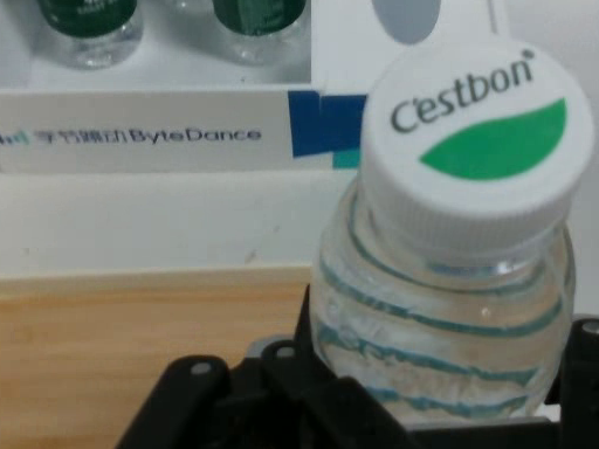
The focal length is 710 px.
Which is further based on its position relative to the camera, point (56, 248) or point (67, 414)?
point (56, 248)

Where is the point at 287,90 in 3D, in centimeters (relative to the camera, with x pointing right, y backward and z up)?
(-0.6, -36.9, 7.0)

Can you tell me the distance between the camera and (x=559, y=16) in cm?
49.2

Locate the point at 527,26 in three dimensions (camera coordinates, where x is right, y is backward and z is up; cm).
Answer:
(15.6, -48.9, 13.6)

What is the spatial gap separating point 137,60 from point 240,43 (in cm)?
7.8

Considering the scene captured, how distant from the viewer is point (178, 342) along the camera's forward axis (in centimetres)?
38.1

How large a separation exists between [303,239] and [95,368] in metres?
0.135

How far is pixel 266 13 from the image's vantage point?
16.47 inches

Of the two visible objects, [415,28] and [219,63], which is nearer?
[415,28]

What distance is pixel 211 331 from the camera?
38.3 centimetres

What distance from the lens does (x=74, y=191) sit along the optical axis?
1.428ft

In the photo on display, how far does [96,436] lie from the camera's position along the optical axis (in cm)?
35.9

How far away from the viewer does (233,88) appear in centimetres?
37.0

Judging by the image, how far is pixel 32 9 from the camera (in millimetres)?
474

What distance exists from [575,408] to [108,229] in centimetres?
34.6

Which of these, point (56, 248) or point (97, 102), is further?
point (56, 248)

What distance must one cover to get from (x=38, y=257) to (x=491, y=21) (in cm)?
29.0
